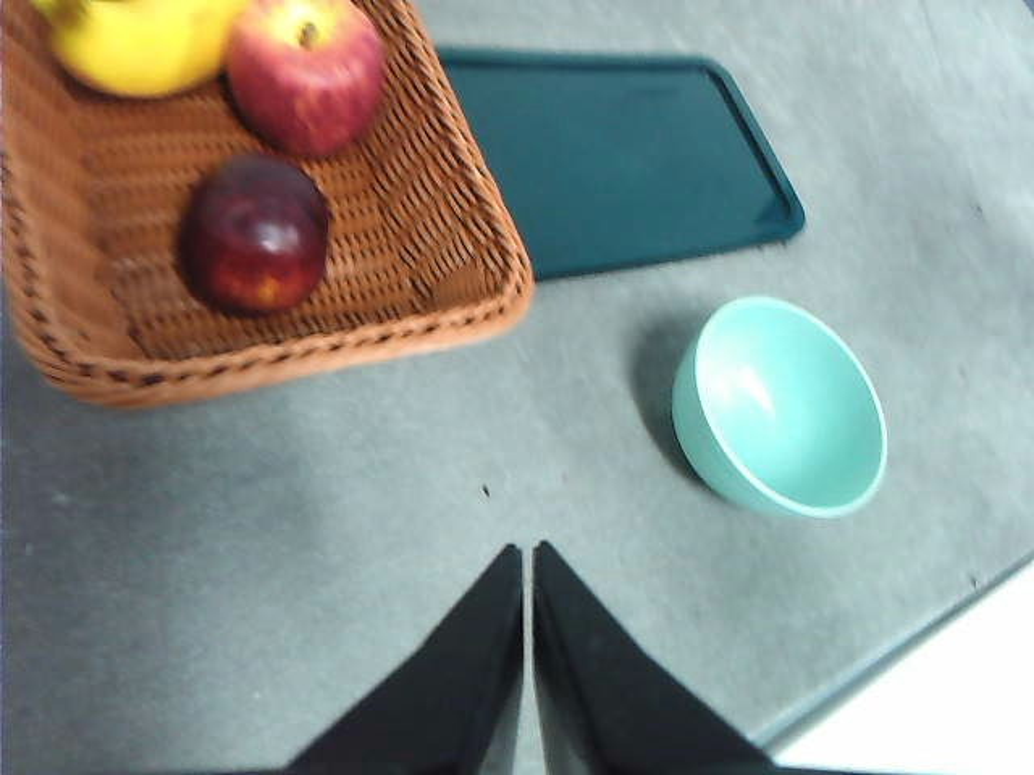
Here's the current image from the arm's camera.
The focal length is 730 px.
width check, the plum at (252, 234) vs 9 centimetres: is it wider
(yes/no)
no
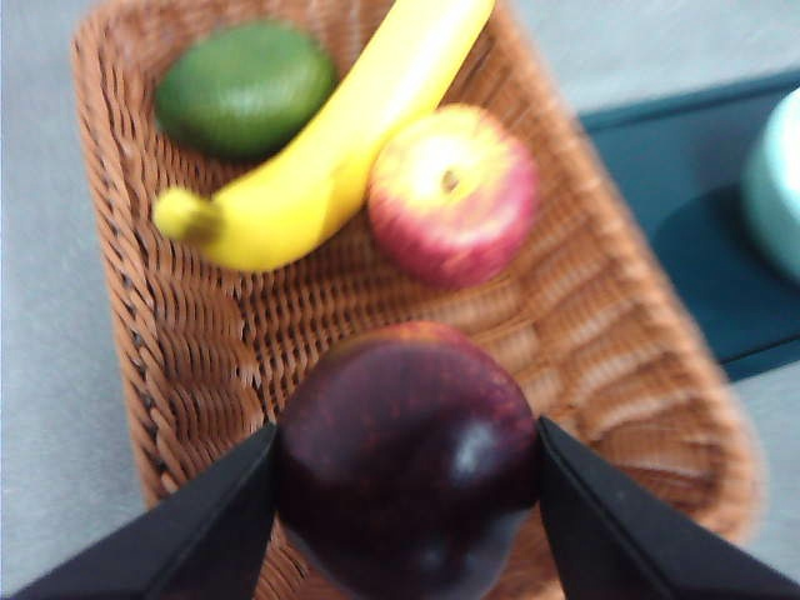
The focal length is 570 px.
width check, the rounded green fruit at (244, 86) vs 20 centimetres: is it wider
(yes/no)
no
